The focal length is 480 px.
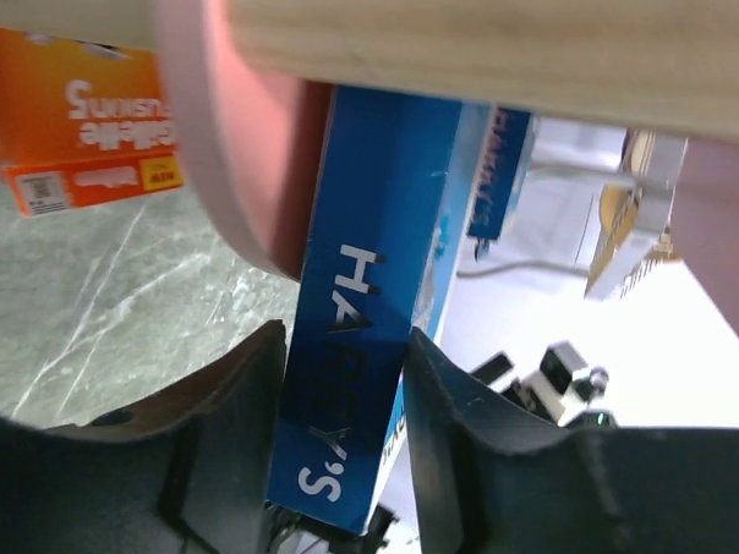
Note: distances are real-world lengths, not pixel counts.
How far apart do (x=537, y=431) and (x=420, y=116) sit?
0.266 feet

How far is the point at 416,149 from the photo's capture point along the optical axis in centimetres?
12.1

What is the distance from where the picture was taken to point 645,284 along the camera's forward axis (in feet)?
2.950

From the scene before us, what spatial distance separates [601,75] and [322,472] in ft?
0.383

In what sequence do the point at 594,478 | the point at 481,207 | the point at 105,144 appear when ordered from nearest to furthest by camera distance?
the point at 594,478 → the point at 105,144 → the point at 481,207

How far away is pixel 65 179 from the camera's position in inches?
8.85

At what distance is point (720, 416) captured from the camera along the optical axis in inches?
32.83

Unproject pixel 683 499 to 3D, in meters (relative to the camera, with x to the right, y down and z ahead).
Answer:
(0.020, 0.014, 0.030)

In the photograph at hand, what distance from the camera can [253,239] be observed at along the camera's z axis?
13.0cm

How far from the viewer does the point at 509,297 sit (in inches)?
38.62

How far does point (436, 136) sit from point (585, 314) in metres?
0.911

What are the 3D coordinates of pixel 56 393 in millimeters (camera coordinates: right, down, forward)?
(-205, 76, 308)

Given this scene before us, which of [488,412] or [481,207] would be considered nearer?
[488,412]

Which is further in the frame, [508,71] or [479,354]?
[479,354]

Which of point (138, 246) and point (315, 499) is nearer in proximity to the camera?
point (315, 499)

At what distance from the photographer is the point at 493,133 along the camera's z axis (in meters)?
0.318

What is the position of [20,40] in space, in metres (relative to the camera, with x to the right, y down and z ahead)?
(-0.142, -0.096, 0.190)

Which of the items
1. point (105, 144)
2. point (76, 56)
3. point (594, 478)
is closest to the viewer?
point (594, 478)

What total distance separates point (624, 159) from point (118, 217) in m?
0.553

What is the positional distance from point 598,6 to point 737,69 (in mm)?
21

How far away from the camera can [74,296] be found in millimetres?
301

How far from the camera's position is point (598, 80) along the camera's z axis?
7.6cm

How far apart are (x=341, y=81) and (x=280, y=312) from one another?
0.474m
